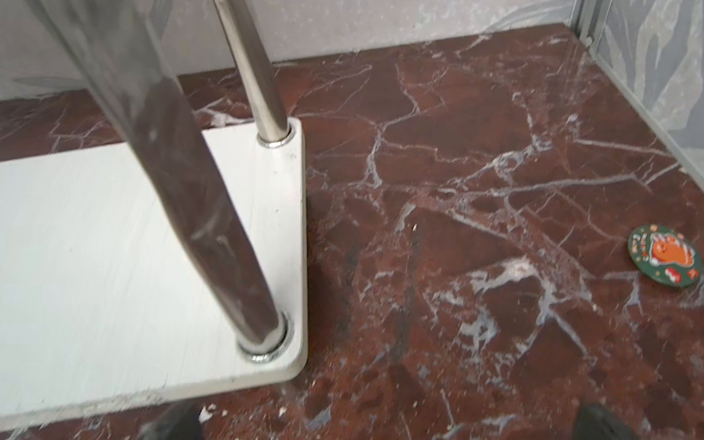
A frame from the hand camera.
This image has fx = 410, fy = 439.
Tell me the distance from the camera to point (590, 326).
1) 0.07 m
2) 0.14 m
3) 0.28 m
3) 0.28 m
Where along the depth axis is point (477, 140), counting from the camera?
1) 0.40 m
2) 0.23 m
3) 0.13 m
1) 0.40 m
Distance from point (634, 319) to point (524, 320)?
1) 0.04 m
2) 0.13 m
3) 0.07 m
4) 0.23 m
3) 0.07 m
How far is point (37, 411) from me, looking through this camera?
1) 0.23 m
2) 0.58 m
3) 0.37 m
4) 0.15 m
1) 0.23 m
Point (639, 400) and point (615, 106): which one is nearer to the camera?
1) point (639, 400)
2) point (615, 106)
1) point (639, 400)
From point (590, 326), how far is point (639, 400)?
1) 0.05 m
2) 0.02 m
1) 0.05 m
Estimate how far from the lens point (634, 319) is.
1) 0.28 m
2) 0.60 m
1) 0.28 m
